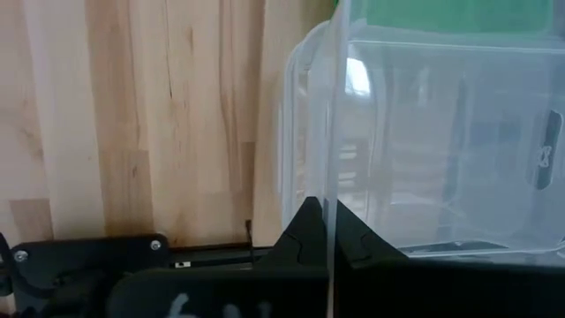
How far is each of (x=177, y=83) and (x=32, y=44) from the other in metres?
0.119

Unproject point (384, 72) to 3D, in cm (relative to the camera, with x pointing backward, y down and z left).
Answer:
(-23.1, -7.1, -8.0)

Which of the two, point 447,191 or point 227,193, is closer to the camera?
point 447,191

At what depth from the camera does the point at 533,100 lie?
25.1 cm

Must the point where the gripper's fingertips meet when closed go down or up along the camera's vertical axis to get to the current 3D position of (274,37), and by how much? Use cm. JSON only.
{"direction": "up", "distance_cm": 12.4}

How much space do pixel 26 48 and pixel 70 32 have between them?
37 millimetres

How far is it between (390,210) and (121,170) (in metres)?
0.255

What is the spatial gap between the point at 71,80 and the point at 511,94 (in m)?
0.386

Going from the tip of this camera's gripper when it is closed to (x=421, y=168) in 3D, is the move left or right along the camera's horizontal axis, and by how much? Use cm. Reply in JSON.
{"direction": "right", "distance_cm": 10.9}

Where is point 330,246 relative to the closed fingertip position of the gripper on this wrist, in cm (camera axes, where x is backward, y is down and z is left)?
(3.4, 0.4, -0.1)

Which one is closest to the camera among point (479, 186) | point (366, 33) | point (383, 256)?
point (383, 256)

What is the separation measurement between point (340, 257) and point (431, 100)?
21.6 centimetres

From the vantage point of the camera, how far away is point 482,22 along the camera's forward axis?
0.770 ft

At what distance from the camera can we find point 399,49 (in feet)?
0.749

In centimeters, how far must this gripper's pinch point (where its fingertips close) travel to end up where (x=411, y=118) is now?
17.3

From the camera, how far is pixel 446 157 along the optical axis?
0.253m

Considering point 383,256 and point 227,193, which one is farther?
point 227,193

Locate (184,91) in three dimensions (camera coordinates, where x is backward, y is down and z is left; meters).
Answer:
(-0.278, -0.067, 0.098)

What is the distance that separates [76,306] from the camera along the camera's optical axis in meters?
0.211

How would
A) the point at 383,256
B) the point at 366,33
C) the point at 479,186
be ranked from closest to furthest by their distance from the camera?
1. the point at 383,256
2. the point at 366,33
3. the point at 479,186

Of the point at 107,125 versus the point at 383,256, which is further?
the point at 107,125

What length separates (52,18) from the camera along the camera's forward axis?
0.242 metres

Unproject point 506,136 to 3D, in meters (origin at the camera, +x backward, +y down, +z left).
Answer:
(-0.255, -0.022, -0.198)

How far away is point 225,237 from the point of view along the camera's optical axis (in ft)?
1.030

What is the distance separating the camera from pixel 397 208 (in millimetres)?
256

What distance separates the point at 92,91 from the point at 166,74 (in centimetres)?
6.7

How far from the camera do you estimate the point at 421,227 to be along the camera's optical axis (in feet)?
0.857
